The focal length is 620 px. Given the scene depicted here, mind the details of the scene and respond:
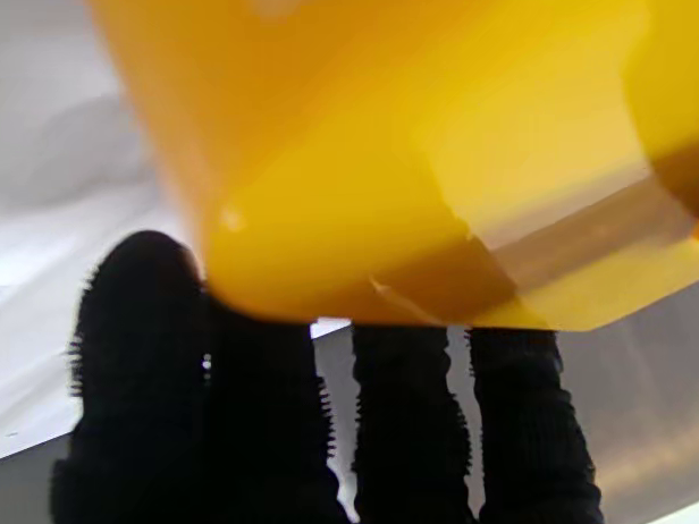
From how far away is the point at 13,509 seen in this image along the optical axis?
14.71 inches

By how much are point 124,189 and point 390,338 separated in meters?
0.094

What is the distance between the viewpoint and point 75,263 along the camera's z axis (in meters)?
0.200

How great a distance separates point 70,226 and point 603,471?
0.319 m

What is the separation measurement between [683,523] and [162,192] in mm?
349

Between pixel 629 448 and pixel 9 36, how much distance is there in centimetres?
36.8

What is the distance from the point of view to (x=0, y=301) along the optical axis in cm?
20.4

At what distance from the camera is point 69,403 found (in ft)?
1.091

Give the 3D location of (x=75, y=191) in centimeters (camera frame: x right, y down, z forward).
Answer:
(-6.8, -1.7, 16.4)

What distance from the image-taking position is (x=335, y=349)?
398 mm

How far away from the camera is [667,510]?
34.6 centimetres

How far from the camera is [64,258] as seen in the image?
19.4cm

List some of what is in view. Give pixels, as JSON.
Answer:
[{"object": "box", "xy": [477, 91]}]

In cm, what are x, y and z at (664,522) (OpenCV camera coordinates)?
(18.9, 15.6, 34.6)

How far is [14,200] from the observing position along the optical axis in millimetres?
159
